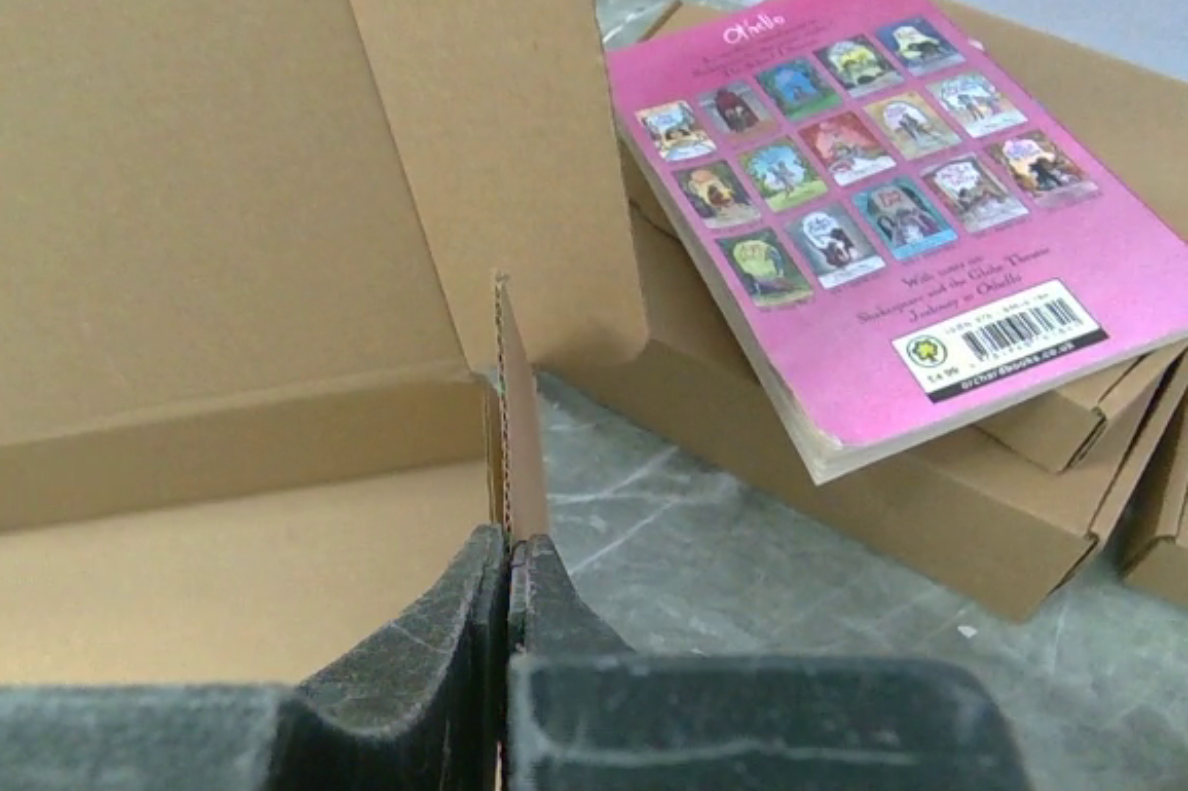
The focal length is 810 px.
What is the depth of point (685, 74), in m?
0.309
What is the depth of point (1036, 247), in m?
0.243
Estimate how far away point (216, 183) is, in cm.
19.9
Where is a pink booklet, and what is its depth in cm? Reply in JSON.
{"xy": [921, 257], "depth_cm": 24.8}
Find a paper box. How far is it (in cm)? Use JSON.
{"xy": [204, 206], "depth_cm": 20.3}
